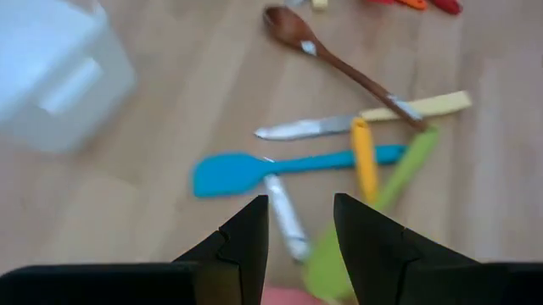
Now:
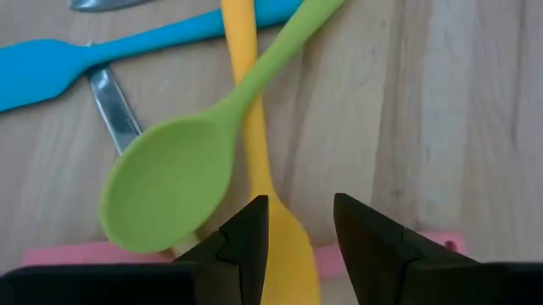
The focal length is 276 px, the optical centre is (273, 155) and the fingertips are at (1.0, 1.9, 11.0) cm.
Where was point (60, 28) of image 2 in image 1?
[249, 147]
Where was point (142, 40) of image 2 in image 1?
[300, 163]
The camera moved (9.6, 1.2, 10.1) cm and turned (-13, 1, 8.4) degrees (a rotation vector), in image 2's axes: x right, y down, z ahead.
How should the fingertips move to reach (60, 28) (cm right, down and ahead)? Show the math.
Same point in image 1: (249, 147)
Lens distortion: small
With the camera's turn undone = (249, 147) rotated by (13, -1, -8.4) degrees = (238, 87)
Disparity in x = 238 - 60 = 178 px
Pixels from centre = 238 - 273 = -35 px
Depth = (focal length * move right - pixels from centre * move ahead) / disparity = (276 * 9.6 - (-35) * 10.1) / 178 = (2649.6 - (-353.5)) / 178 = 3003.1 / 178 = 16.9 cm
Right of the camera ~ -13.2 cm
Down from the camera ~ -7.9 cm
From the fingertips = (right, down, depth) - fingertips = (-13.2, -7.9, 16.9) - (1.0, 1.9, 11.0) = (-14.2, -9.8, 5.9) cm
Is that point where the fingertips would close? no
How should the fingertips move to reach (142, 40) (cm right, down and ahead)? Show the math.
Same point in image 1: (300, 163)
Lens distortion: small
With the camera's turn undone = (300, 163) rotated by (13, -1, -8.4) degrees = (292, 96)
Disparity in x = 292 - 142 = 150 px
Pixels from centre = 292 - 273 = 19 px
Depth = (focal length * move right - pixels from centre * move ahead) / disparity = (276 * 9.6 - 19 * 10.1) / 150 = (2649.6 - 191.9) / 150 = 2457.7 / 150 = 16.4 cm
Right of the camera = (x - centre x) * depth / focal length = (142 - 273) * 16.4 / 276 = -7.8 cm
Down from the camera = (y - centre y) * depth / focal length = (40 - 155) * 16.4 / 276 = -6.8 cm
From the fingertips = (right, down, depth) - fingertips = (-7.8, -6.8, 16.4) - (1.0, 1.9, 11.0) = (-8.8, -8.7, 5.4) cm
Is that point where the fingertips would close? no
